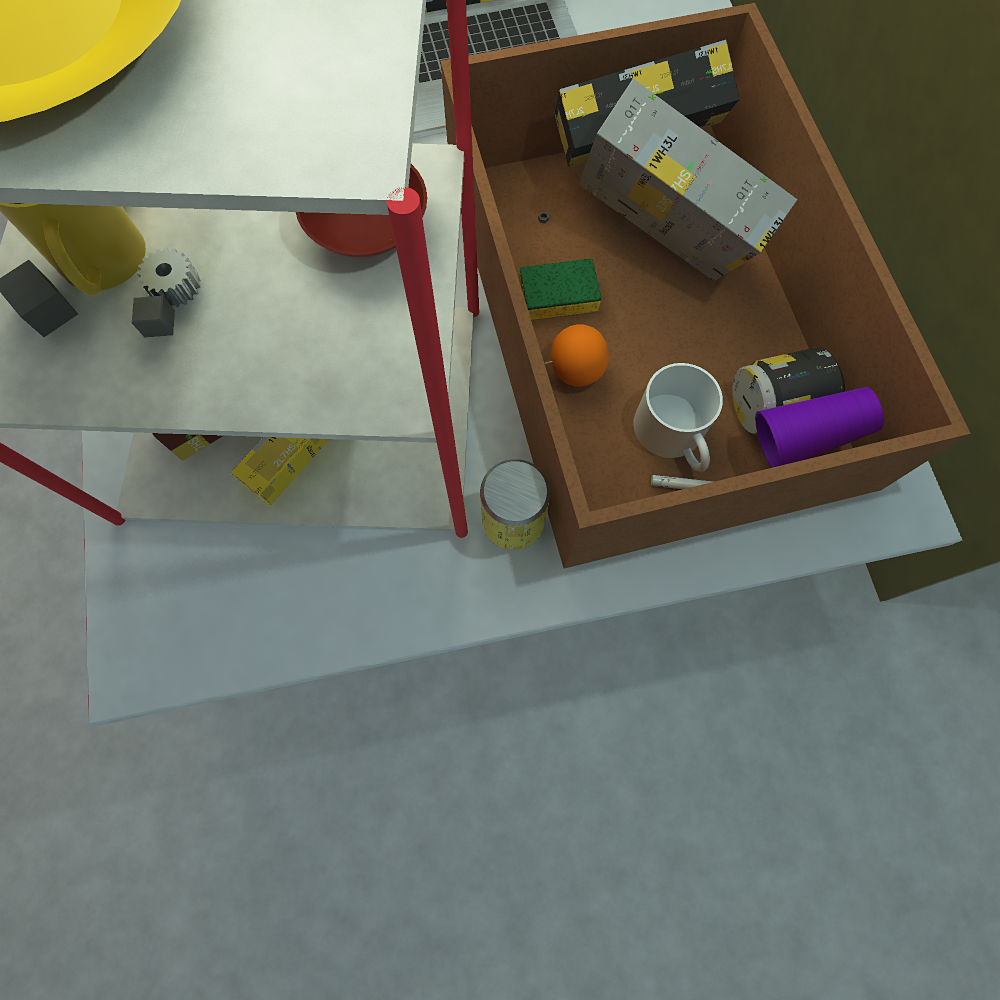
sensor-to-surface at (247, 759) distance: 1.348 m
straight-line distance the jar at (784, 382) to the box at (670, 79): 0.388 m
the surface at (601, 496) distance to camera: 0.846 m
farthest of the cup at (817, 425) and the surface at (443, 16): the surface at (443, 16)
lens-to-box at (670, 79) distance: 0.836 m
